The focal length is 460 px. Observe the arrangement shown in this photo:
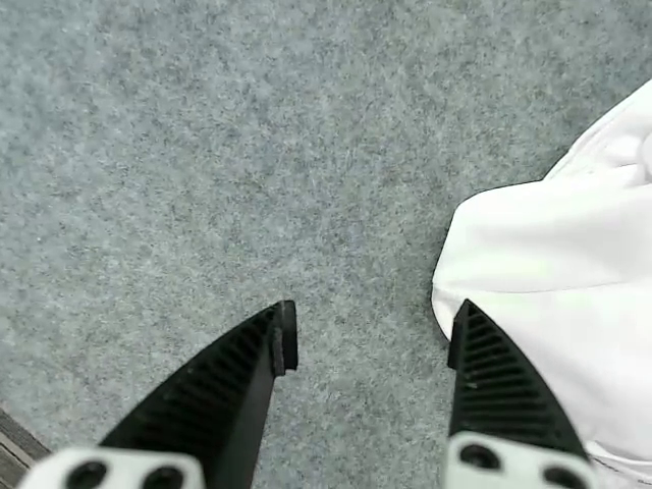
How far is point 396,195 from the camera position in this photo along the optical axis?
196 mm

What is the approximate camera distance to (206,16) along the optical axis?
183 mm

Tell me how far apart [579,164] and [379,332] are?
0.108 m

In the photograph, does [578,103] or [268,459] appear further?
[268,459]

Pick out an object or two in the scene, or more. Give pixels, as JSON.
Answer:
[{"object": "white shirt", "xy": [569, 274]}]

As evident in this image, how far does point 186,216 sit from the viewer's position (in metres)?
0.202

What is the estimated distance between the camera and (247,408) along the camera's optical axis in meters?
0.096

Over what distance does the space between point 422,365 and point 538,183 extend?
0.094m

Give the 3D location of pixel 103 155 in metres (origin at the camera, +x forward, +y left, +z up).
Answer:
(0.197, 0.089, 0.036)

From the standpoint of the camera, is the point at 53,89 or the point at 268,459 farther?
the point at 268,459

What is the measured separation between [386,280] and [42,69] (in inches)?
6.63

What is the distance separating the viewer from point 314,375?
0.714 feet

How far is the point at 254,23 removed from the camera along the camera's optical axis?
0.600 ft

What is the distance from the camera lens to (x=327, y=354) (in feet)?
0.705

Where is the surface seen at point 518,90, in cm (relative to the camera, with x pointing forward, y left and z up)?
(18.5, -8.1, 5.9)

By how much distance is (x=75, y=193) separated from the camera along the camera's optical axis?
0.201 m

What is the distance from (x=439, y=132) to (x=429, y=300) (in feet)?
0.238
